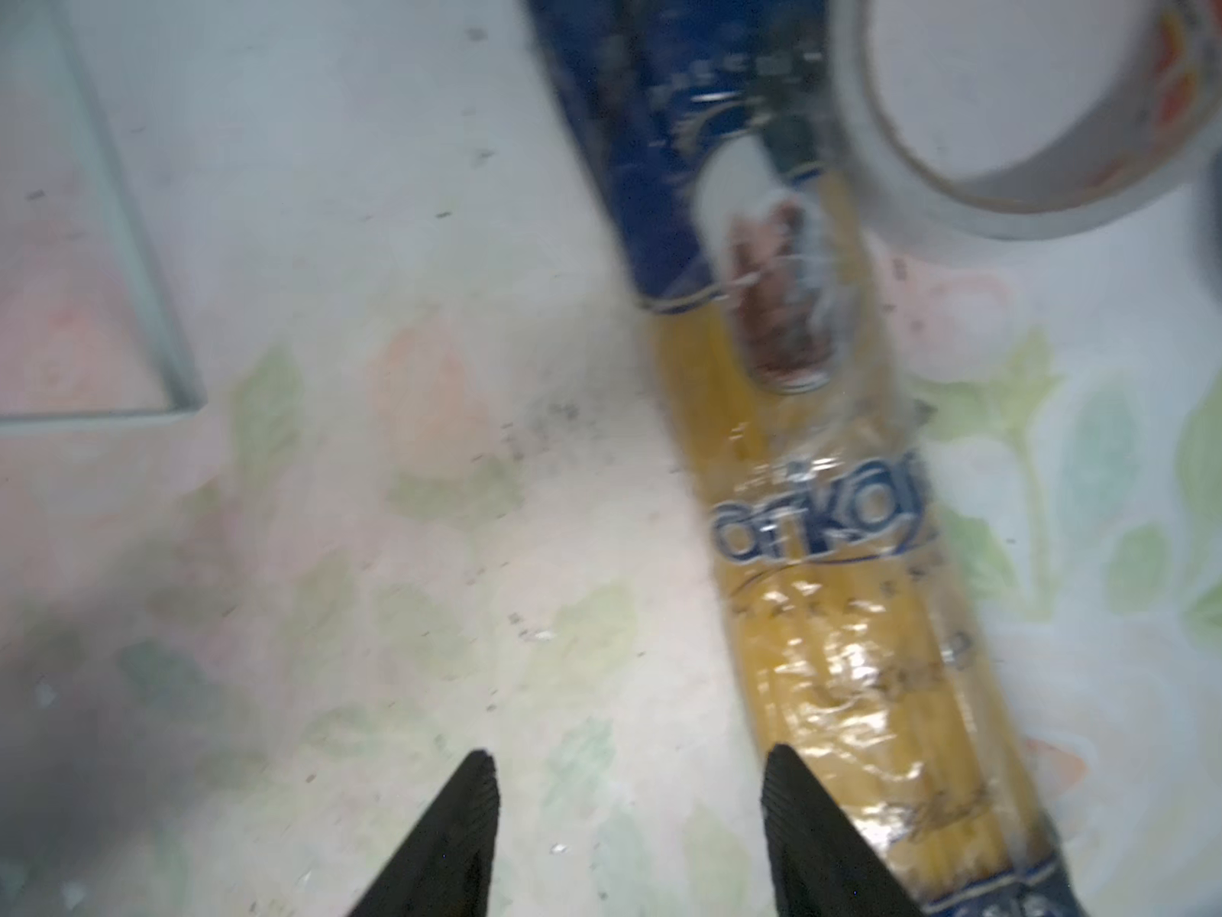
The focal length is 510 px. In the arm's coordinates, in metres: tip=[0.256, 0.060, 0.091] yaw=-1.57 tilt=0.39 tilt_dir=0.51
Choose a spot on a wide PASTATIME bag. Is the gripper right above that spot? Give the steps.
Wide PASTATIME bag: pixel (689, 84)
Spot straight below the gripper: (663, 601)
Gap right in the picture ≈ 0.008 m
Gap up in the picture ≈ 0.129 m
Picture right, in the arm's axes = (cos(yaw), sin(yaw)) = (cos(-1.57), sin(-1.57)) = (0.001, -1.000)
Picture up, in the arm's axes = (-sin(yaw), cos(yaw)) = (1.000, 0.001)
Move = gap right · picture right + gap up · picture up = 0.008 · (0.001, -1.000) + 0.129 · (1.000, 0.001) = (0.129, -0.008) m
Target = tip + move = (0.256, 0.060) + (0.129, -0.008) = (0.385, 0.052) m
Length of the move = √(0.129² + (-0.008)²) = 0.129 m
Lined up (within 0.02 m)? 0.129 ≥ 0.02, so no
